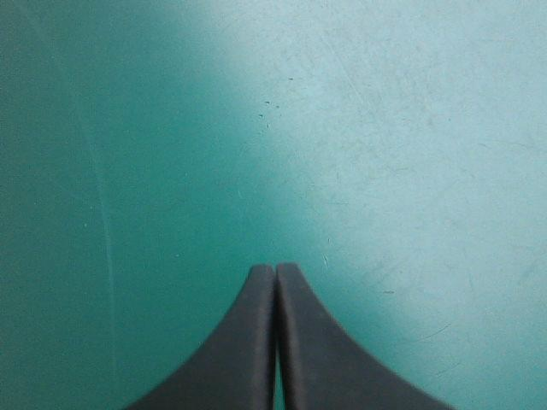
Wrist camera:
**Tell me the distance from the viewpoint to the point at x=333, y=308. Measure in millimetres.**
310 mm

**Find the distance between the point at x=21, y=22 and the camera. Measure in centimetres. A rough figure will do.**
43 cm

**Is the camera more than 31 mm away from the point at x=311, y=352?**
yes

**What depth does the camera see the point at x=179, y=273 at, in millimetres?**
341 mm

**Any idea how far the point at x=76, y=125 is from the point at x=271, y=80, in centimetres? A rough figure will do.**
18 cm

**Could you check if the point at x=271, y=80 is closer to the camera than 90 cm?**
yes

